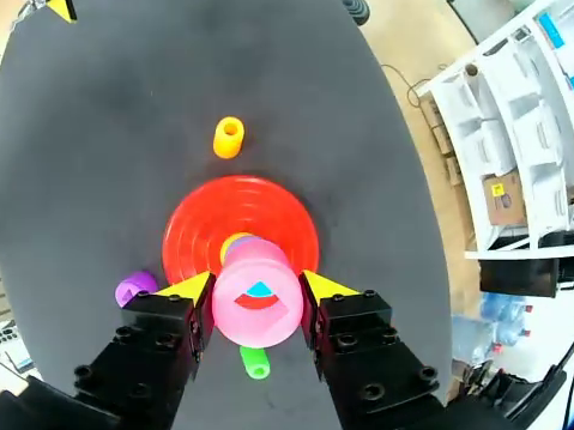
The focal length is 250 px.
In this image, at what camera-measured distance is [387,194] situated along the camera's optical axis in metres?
0.33

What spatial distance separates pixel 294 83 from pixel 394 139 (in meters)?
0.17

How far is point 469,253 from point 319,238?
4.995 feet

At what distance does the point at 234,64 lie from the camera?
0.28 metres

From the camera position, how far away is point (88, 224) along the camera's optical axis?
0.23 m

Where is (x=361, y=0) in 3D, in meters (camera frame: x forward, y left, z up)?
(0.817, -0.375, 0.964)

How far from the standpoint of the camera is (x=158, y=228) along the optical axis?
25.3cm

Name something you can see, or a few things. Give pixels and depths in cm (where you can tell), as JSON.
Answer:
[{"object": "pink cylinder", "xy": [257, 310]}, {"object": "green cylinder", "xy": [254, 362], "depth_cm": 22.7}]

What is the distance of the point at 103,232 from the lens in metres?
0.23

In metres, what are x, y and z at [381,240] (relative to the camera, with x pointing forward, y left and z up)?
(0.321, -0.126, -0.036)

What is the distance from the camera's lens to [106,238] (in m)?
0.23

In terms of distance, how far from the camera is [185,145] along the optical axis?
265 mm

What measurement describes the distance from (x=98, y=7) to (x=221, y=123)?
359 millimetres

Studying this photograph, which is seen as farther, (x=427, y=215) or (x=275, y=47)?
(x=427, y=215)

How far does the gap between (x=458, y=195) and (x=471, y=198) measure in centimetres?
13.4

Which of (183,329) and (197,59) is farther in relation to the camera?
(197,59)

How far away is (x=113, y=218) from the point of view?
23.9 centimetres

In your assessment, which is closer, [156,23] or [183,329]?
[183,329]
